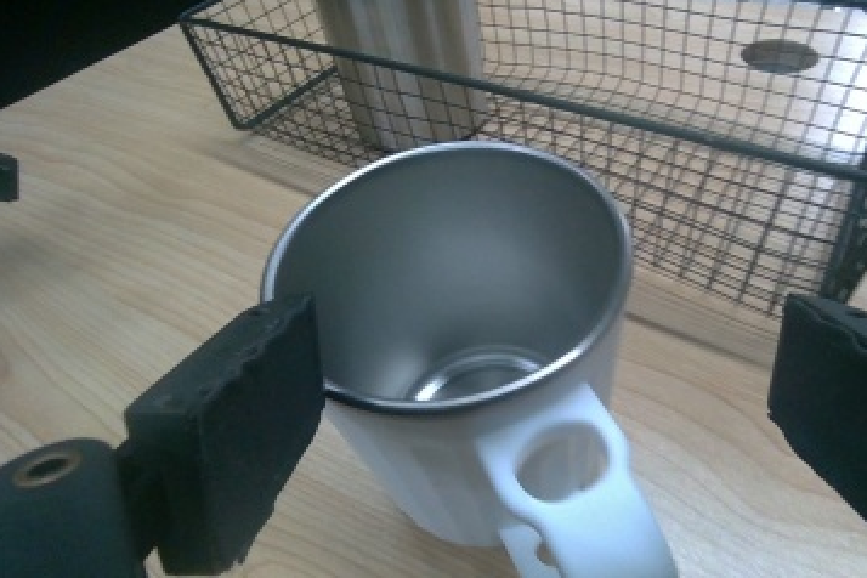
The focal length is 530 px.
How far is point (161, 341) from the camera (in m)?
0.251
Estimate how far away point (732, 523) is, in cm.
17.4
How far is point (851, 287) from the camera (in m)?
0.188
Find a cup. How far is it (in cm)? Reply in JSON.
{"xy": [460, 256], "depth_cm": 17.6}
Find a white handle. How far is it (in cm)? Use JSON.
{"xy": [598, 530], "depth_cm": 9.2}
